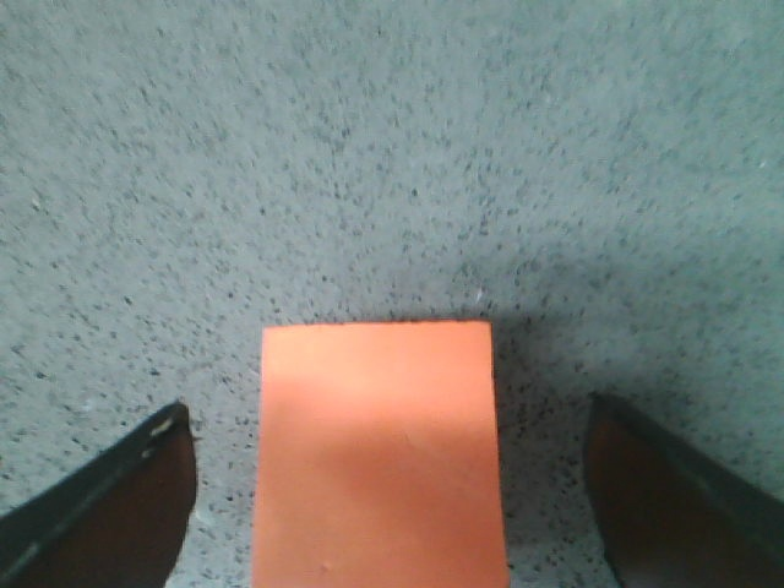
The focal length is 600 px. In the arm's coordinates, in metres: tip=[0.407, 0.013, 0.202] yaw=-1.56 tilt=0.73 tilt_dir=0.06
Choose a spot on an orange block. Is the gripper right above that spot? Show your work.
Orange block: pixel (380, 493)
Going straight down, the gripper lands at: (409, 459)
Error right in the image ≈ -0.007 m
Error up in the image ≈ -0.007 m
Image right, in the arm's axes = (cos(yaw), sin(yaw)) = (cos(-1.56), sin(-1.56)) = (0.011, -1.000)
Image up, in the arm's axes = (-sin(yaw), cos(yaw)) = (1.000, 0.011)
Move = error right · image right + error up · image up = -0.007 · (0.011, -1.000) + (-0.007) · (1.000, 0.011) = (-0.007, 0.007) m
Goal = tip + move = (0.407, 0.013) + (-0.007, 0.007) = (0.400, 0.020) m
Distance to move = √((-0.007)² + 0.007²) = 0.010 m
Lined up (within 0.02 m)? 0.010 < 0.02, so yes
